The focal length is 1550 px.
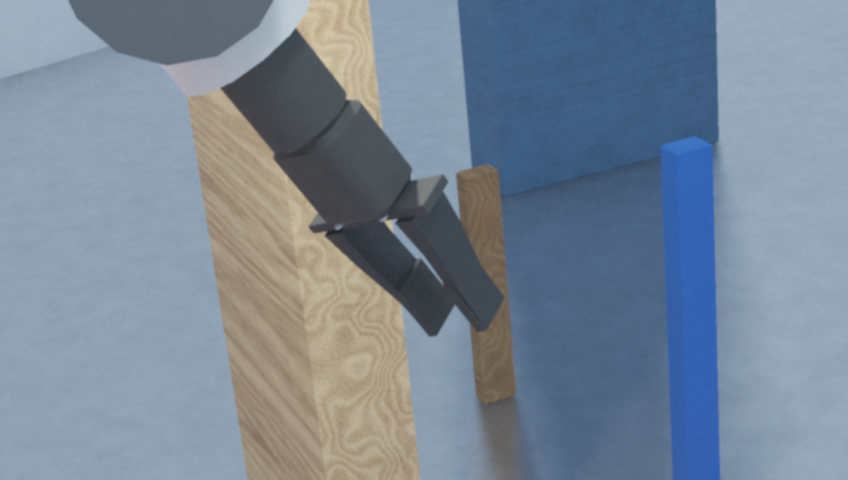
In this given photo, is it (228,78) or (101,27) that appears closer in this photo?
(101,27)

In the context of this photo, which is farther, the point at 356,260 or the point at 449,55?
the point at 449,55

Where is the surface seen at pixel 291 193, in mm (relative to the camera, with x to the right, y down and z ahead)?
(-140, -49, 1648)

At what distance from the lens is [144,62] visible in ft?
15.770

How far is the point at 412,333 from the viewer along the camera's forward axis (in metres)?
2.876

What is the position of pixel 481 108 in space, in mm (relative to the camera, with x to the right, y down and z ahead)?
(128, -293, 3465)

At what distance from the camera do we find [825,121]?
12.243ft

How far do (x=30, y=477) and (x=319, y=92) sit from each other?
1907 mm

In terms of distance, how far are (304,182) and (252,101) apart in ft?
0.189

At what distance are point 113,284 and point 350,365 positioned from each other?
1.577m

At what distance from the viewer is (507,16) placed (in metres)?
3.321

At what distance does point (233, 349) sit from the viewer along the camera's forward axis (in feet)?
6.707

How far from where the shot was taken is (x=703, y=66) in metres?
3.578

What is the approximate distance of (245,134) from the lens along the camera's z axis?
1.739 metres

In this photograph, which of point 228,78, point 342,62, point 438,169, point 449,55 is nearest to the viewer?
point 228,78

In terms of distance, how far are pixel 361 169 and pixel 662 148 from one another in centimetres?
128.6

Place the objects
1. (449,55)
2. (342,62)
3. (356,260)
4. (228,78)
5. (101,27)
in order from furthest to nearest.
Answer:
(449,55) → (342,62) → (356,260) → (228,78) → (101,27)

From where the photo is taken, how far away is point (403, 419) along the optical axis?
1.800m

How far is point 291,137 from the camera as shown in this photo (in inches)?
30.11

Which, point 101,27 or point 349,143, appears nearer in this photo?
point 101,27

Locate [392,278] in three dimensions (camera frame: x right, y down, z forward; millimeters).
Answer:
(-17, 21, 841)

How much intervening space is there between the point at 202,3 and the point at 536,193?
9.187ft
